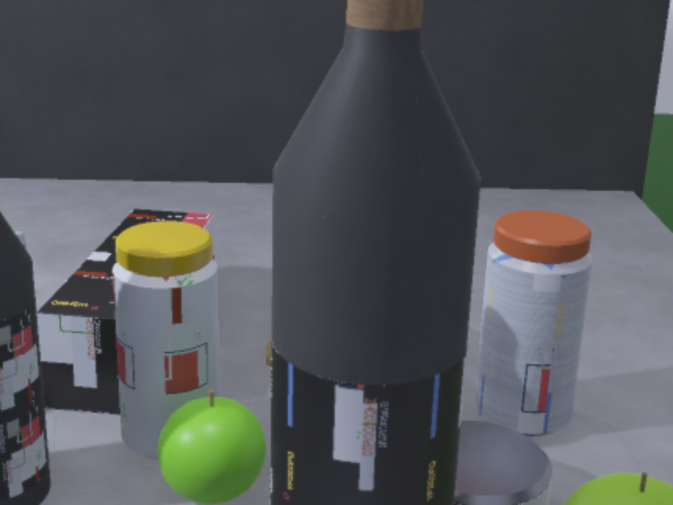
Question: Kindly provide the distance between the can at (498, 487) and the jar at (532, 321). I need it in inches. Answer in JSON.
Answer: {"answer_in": 4.7}

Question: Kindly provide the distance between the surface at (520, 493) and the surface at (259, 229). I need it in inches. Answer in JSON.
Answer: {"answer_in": 20.4}

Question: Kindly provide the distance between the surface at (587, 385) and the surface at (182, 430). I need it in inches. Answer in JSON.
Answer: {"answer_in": 12.5}

